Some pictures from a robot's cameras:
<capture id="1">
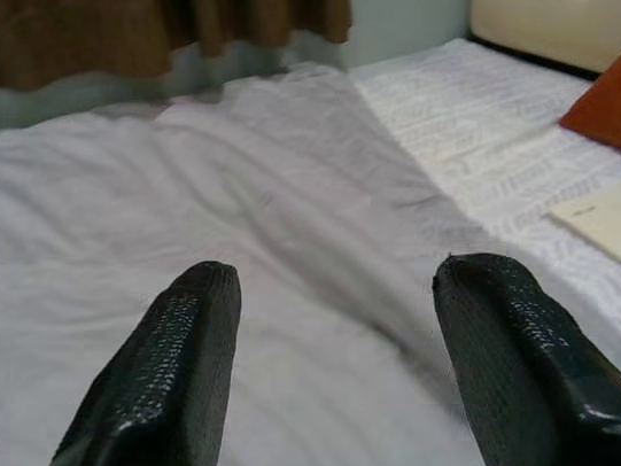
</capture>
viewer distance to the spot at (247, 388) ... 0.417 m
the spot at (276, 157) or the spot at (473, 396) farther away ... the spot at (276, 157)
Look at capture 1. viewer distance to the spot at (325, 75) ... 0.991 m
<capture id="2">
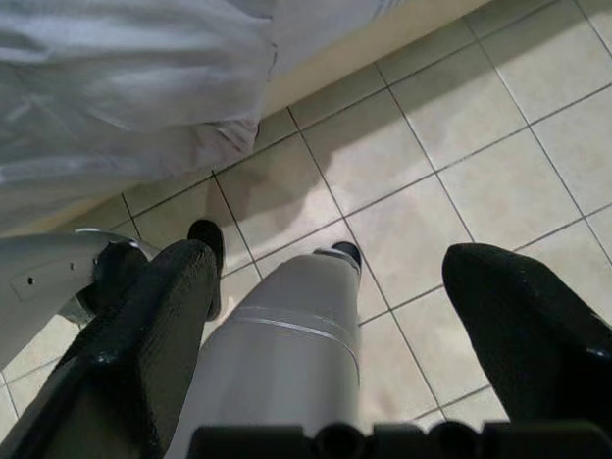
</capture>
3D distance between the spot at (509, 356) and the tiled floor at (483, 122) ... 0.707 m
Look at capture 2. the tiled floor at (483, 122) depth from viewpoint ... 0.693 m
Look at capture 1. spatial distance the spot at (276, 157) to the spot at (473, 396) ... 0.680 m
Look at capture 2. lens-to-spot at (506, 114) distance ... 0.690 m
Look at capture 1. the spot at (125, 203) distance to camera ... 0.673 m
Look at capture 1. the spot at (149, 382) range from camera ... 0.061 m
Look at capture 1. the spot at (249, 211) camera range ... 0.633 m
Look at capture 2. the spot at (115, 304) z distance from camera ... 0.069 m
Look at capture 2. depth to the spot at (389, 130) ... 0.706 m
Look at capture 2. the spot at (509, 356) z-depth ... 0.076 m
